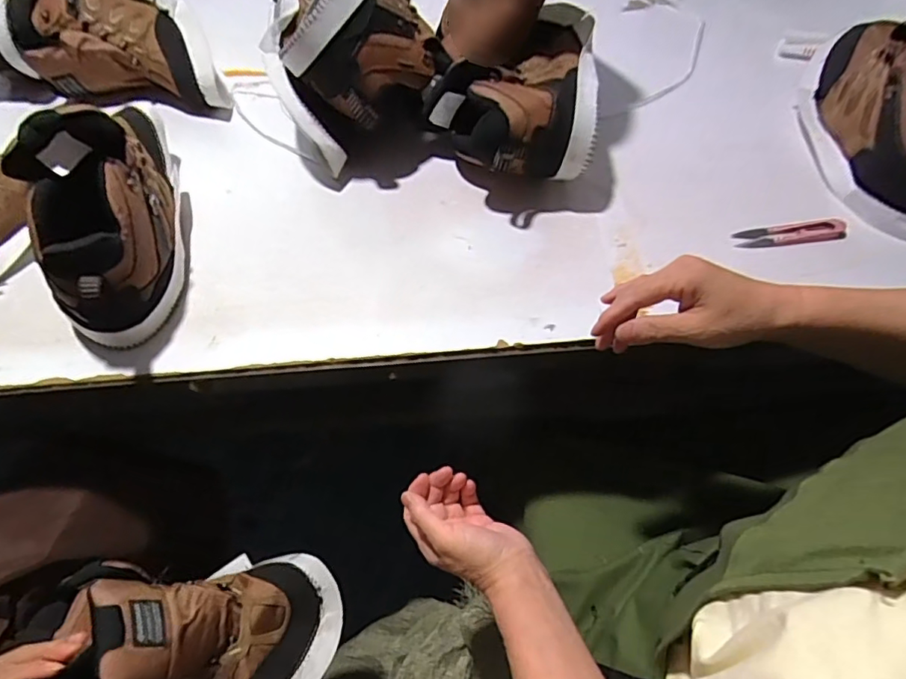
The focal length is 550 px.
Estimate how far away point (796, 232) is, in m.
0.534
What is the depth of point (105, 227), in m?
0.486
